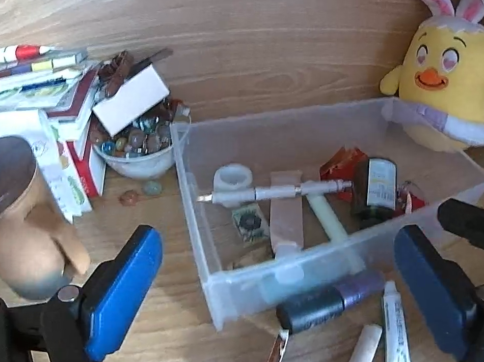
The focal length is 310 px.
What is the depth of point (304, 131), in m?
0.323
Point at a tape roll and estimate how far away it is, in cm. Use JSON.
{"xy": [233, 177], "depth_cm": 29.5}
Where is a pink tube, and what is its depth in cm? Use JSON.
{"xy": [287, 217], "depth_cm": 26.4}
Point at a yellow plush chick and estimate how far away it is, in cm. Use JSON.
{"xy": [457, 90], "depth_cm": 31.9}
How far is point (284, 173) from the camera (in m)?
0.332
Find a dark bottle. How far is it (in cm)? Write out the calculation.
Location: (376, 189)
Endpoints: (352, 193), (396, 193)
Size in pixels = 396 - 352 = 44 px
Physical size ~ 3.8 cm
Distance from the camera = focal length * physical size / size in pixels = 310 * 3.8 / 44 = 26.8 cm
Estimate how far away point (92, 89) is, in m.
0.270
